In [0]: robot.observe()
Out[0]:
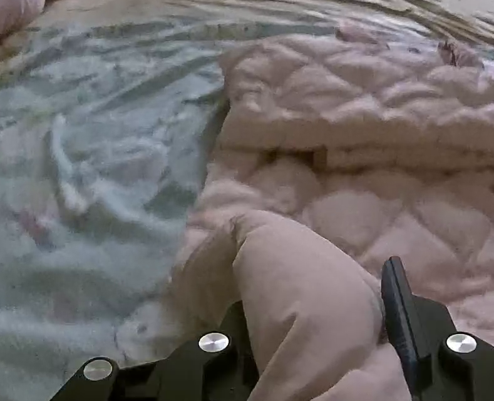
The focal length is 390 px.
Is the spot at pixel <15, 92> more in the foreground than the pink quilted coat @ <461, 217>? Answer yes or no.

No.

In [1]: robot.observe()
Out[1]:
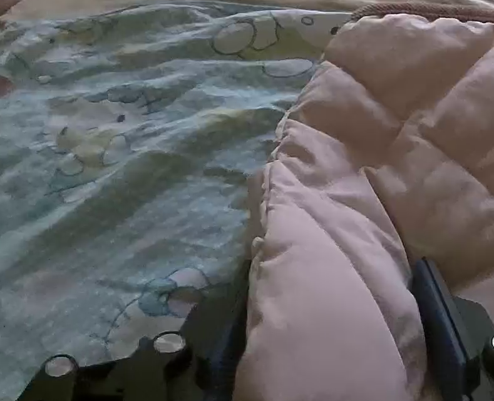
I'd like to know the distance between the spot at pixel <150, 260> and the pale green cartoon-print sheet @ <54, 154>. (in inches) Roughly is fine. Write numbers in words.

Five inches.

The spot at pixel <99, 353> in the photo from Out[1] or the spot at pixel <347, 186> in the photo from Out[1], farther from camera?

The spot at pixel <99, 353> in the photo from Out[1].

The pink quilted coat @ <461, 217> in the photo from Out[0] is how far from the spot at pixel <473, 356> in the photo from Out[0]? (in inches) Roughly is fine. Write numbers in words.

Ten inches.

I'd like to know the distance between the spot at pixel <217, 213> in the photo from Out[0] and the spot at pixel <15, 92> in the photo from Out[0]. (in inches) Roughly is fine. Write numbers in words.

Seventeen inches.

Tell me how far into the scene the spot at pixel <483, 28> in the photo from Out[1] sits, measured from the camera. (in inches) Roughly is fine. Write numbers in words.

Five inches.

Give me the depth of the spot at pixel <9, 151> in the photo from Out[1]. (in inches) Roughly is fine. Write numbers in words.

Eleven inches.

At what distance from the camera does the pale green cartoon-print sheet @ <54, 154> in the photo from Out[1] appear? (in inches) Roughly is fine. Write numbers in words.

Ten inches.

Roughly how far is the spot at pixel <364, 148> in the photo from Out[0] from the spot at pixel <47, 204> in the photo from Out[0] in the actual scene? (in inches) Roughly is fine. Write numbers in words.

Twelve inches.

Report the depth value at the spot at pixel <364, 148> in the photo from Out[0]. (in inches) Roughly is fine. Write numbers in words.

Thirteen inches.

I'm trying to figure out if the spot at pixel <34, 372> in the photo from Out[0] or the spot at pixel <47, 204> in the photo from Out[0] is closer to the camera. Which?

The spot at pixel <34, 372> in the photo from Out[0].

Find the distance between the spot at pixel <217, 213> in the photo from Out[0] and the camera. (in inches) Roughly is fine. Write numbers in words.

Eleven inches.

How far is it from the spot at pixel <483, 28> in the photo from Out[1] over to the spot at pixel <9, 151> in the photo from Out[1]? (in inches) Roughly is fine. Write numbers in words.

Thirteen inches.

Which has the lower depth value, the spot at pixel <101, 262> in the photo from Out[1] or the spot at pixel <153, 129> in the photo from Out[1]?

The spot at pixel <101, 262> in the photo from Out[1].

